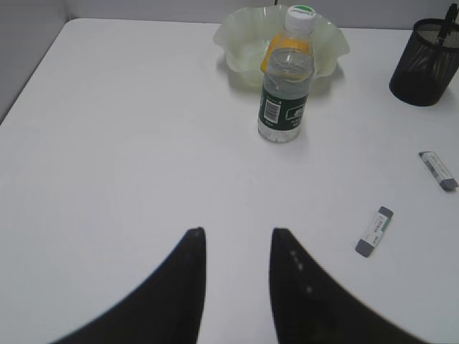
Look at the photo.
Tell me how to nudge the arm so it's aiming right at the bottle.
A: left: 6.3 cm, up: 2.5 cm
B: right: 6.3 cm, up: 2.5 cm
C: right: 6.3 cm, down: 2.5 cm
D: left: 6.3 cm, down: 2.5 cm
B
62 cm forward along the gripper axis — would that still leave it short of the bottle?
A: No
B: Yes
A
